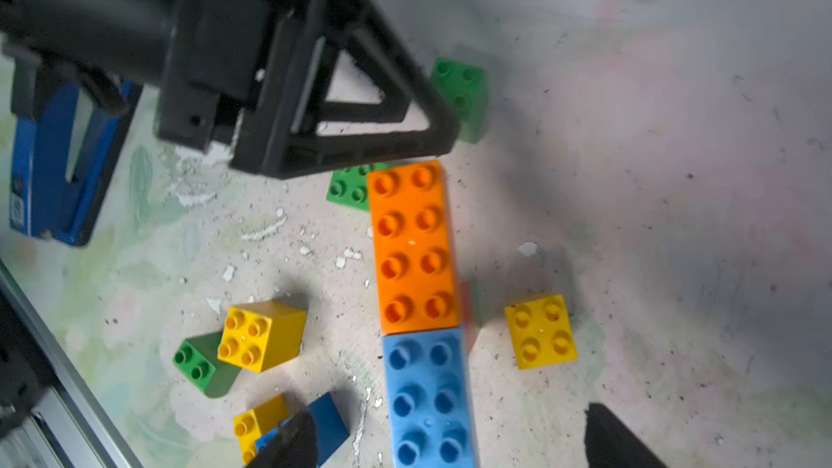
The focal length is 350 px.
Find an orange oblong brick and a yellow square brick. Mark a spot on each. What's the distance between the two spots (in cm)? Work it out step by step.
Orange oblong brick: pixel (414, 248), depth ≈ 13.9 cm
Yellow square brick: pixel (542, 332), depth ≈ 18.5 cm
Gap in the image plane ≈ 7.8 cm
Depth gap = 18.5 - 13.9 = 4.6 cm
Total distance = sqrt(gap in the image plane^2 + depth gap^2) = sqrt(7.8^2 + 4.6^2) = 9.1 cm
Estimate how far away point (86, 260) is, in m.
0.293
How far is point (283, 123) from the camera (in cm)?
11.0
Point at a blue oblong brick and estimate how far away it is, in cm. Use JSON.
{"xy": [432, 422], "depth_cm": 13.1}
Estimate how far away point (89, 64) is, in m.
0.107
